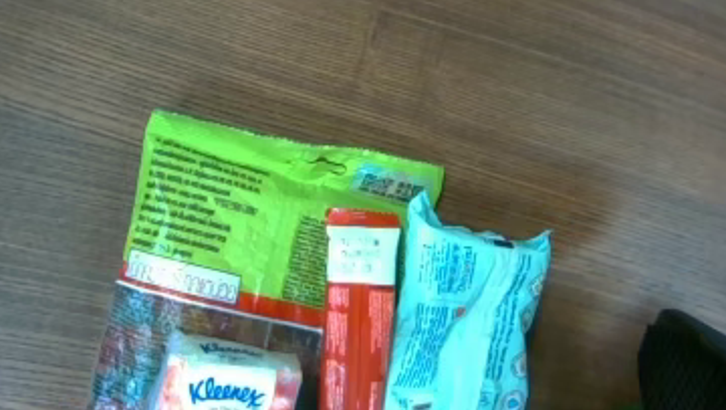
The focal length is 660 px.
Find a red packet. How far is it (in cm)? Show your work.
Location: (364, 233)
Opposite edges: (326, 343), (391, 345)
Apparent size = √((391 - 326)² + (345 - 343)²) = 65 px
Real size ≈ 2.8 cm
Depth = focal length · real size / apparent size = 660 · 2.8 / 65 = 28.4 cm
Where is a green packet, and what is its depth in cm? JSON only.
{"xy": [238, 188], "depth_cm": 28.6}
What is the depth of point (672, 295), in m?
0.354
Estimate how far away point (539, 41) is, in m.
0.350
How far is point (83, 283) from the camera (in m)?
0.289
